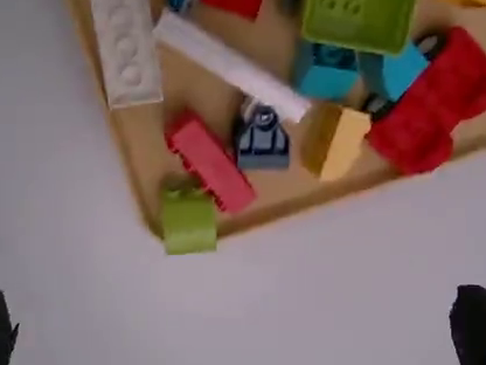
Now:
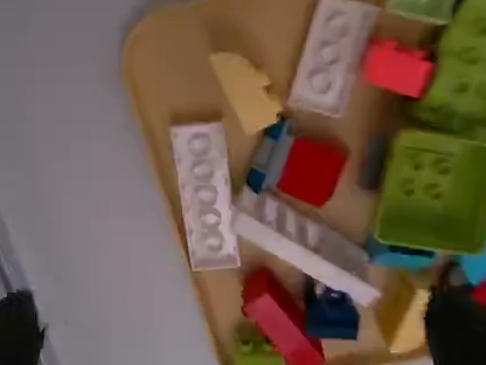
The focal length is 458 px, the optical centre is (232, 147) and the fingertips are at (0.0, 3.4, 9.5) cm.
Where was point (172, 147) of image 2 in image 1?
out of view
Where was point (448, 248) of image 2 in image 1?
[371, 46]
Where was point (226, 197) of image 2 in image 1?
[143, 20]
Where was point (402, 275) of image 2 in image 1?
[327, 107]
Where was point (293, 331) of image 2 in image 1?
[223, 161]
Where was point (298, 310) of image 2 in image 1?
[226, 143]
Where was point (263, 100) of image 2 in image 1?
out of view
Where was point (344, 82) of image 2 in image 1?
out of view
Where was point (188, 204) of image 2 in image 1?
[102, 28]
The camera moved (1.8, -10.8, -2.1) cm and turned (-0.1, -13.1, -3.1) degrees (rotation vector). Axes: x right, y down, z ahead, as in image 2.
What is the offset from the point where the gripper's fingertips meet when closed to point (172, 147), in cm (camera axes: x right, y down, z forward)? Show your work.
Same point in image 1: out of view, so can't triangulate
Depth by eye ≈ 29.0 cm
Right of the camera = (x - centre x) × depth / focal length = (172 - 232) × 29.0 / 458 = -3.8 cm
Down from the camera = (y - centre y) × depth / focal length = (147 - 147) × 29.0 / 458 = 0.0 cm
From the fingertips = (right, down, depth) - fingertips = (-3.8, 0.0, 29.0) - (0.0, 3.4, 9.5) = (-3.8, -3.4, 19.5) cm
Would closing now pinch that exact spot? no
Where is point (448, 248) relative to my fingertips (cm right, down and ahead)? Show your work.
Same point in image 1: (371, 46)
Lens distortion: small
With the camera's turn undone = (371, 46) rotated by (0.1, 13.1, 3.1) degrees = (502, 46)
Parallax in y = 46 - 248 = -202 px
Pixels from centre = 46 - 147 = -101 px
Depth = (focal length × move down - pixels from centre × move ahead) / parallax = (458 × (-10.8) - (-101) × (-2.1)) / (-202) = (-4946.4 - 212.1) / (-202) = -5158.5 / (-202) = 25.5 cm
Right of the camera = (x - centre x) × depth / focal length = (448 - 232) × 25.5 / 458 = 12.0 cm
Down from the camera = (y - centre y) × depth / focal length = (248 - 147) × 25.5 / 458 = 5.6 cm
From the fingertips = (right, down, depth) - fingertips = (12.0, 5.6, 25.5) - (0.0, 3.4, 9.5) = (12.0, 2.2, 16.0) cm
Would closing now pinch that exact spot? no
